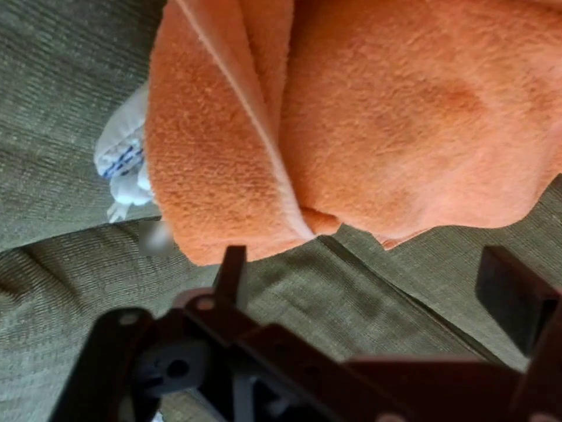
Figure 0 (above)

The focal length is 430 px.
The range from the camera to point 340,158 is 189 mm.
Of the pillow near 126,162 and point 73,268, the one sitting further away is point 73,268.
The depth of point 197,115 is 161 mm.
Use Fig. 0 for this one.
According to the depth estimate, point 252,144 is 159 mm from the camera.
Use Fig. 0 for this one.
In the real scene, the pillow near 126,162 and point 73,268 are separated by 289 mm, point to point.
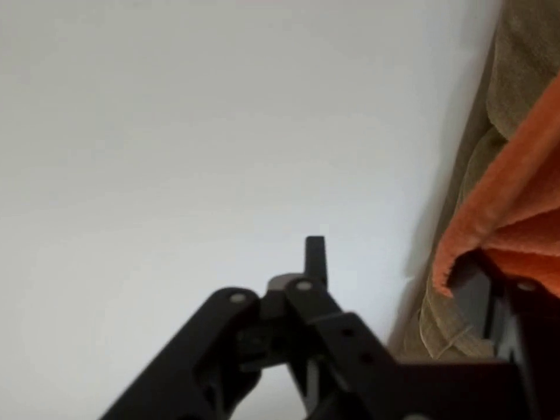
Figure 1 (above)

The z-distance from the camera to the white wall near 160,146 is 450 mm.
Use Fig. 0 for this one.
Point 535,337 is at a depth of 127 mm.
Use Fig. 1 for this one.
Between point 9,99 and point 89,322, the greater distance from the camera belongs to point 89,322.
